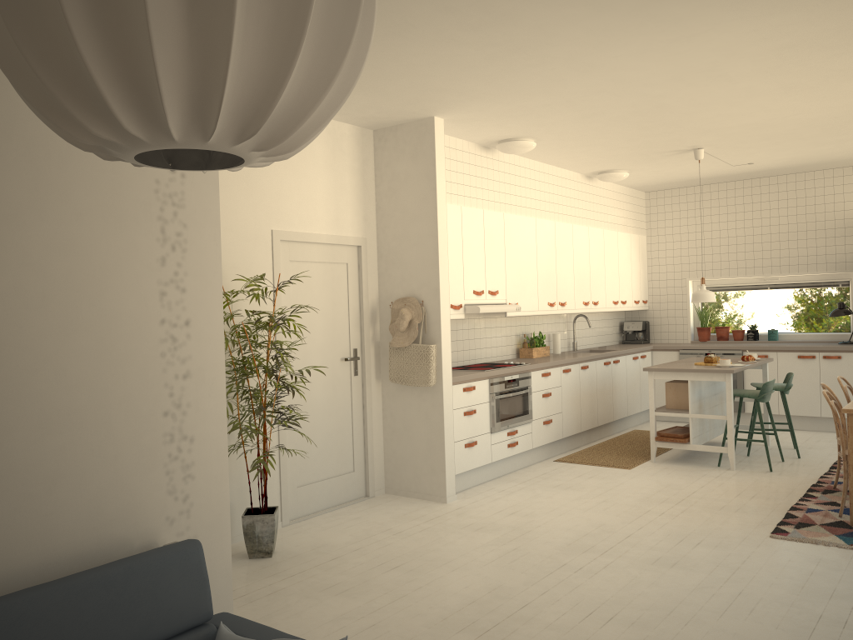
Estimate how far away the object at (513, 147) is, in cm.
646.8
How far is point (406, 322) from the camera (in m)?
5.592
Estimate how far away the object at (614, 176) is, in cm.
811.5
